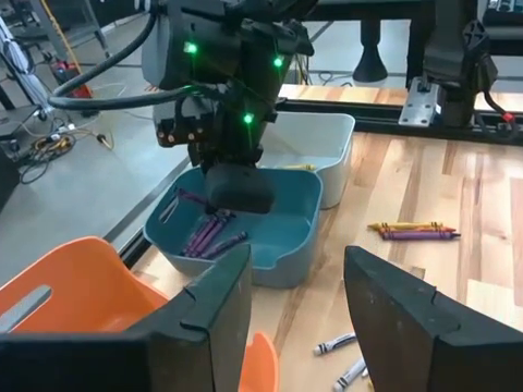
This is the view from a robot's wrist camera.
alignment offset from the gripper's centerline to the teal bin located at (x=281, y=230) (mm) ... right by 9, then down by 149
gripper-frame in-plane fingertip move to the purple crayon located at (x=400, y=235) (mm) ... right by 156, then down by 138
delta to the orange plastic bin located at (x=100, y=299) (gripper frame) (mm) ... left by 197, then down by 185, then forward by 234
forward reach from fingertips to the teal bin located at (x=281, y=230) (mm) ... 343
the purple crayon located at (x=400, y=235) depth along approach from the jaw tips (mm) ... 303
